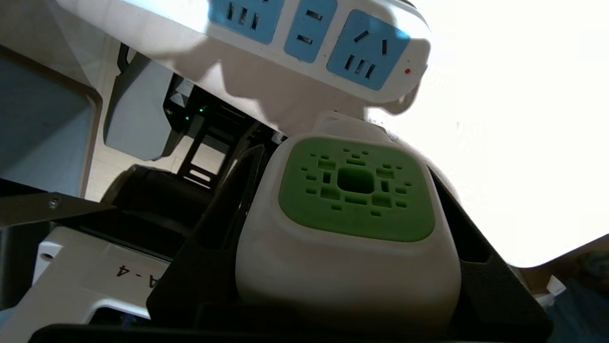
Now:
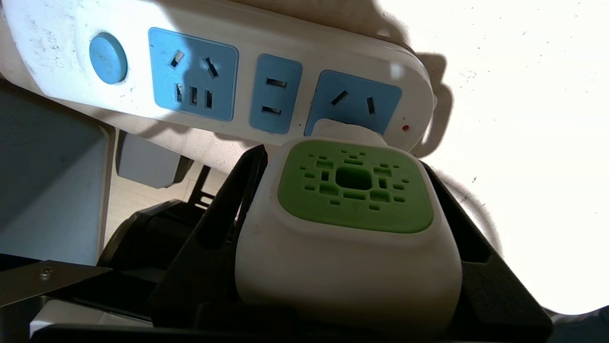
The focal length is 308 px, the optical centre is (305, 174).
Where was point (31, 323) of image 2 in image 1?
[40, 244]
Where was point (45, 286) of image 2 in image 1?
[53, 213]
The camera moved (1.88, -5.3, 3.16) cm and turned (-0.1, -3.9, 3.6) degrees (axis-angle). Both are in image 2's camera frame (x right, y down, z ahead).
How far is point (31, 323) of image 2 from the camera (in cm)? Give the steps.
In image 1: (40, 244)
Lens distortion: small
Without the rotation = (40, 244) rotated by (0.1, 3.9, -3.6) degrees = (79, 255)
Disparity in y = 255 − 323 = -68 px
Pixels from centre = 255 − 174 = 81 px
Depth = (focal length × move down − pixels from centre × move ahead) / disparity = (308 × (-5.3) − 81 × 3.16) / (-68) = (-1632.4 − 255.96) / (-68) = -1888.36 / (-68) = 27.8 cm
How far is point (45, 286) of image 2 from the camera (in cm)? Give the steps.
In image 1: (53, 213)
Lens distortion: small
Without the rotation = (53, 213) rotated by (0.1, 3.9, -3.6) degrees = (89, 225)
Disparity in y = 225 − 286 = -61 px
Pixels from centre = 225 − 174 = 51 px
Depth = (focal length × move down − pixels from centre × move ahead) / disparity = (308 × (-5.3) − 51 × 3.16) / (-61) = (-1632.4 − 161.16) / (-61) = -1793.56 / (-61) = 29.4 cm
